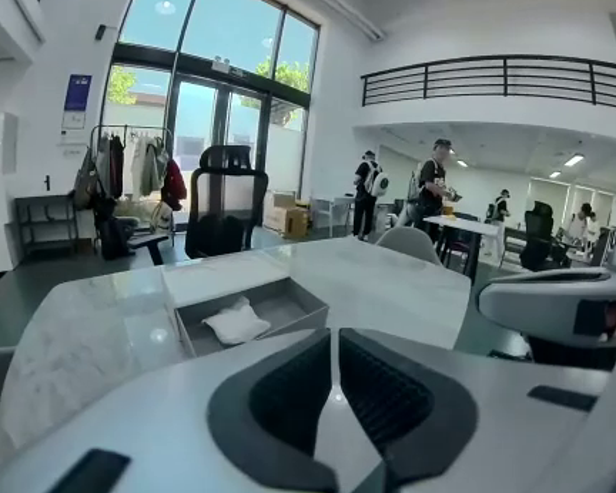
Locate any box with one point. (281, 307)
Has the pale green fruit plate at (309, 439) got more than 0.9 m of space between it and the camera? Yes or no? no pale green fruit plate in view
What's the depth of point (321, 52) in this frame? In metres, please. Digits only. 3.35
